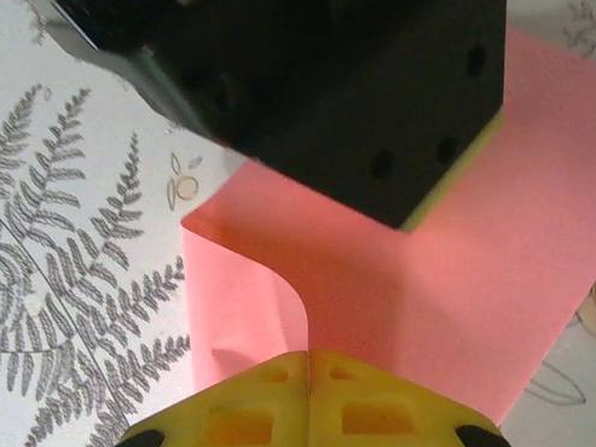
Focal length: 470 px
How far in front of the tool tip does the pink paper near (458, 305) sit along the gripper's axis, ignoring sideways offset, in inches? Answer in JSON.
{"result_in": 1.2}
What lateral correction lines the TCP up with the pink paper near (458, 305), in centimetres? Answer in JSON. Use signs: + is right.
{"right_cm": 4.0}
